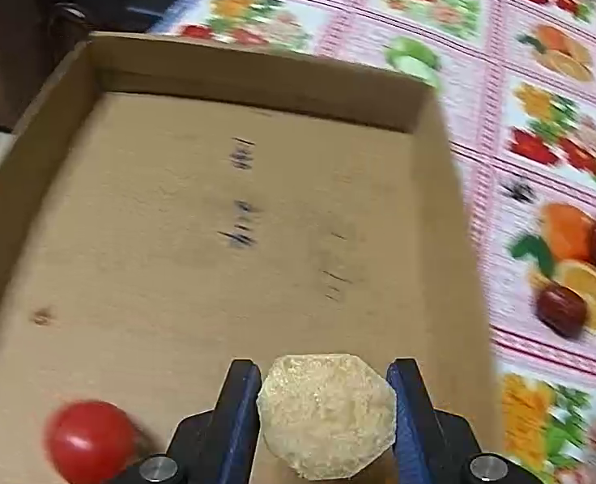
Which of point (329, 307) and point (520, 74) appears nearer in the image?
point (329, 307)

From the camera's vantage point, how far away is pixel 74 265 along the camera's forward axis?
207 mm

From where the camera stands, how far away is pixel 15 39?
1.117m

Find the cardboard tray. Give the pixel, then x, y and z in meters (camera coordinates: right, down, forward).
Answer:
(218, 233), at (-0.037, -0.004, 0.227)

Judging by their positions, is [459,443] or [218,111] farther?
[218,111]

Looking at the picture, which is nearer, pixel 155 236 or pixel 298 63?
pixel 155 236

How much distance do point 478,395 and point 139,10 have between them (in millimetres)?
1176

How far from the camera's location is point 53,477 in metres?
0.153

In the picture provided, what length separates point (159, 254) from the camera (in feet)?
0.708

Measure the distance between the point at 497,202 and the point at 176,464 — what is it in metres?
0.240

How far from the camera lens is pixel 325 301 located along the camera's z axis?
213 millimetres

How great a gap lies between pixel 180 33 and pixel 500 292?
275 mm

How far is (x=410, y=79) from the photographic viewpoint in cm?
26.4

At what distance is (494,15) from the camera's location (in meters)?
0.403

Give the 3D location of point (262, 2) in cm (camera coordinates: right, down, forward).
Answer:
(-3.0, -19.2, 36.7)

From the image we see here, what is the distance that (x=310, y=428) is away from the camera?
9.8 cm

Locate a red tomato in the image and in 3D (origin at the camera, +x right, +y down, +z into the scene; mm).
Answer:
(90, 443), at (-65, 63, 137)

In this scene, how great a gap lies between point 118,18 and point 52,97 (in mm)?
1049

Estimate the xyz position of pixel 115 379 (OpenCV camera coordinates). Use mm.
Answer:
(-71, 53, 180)
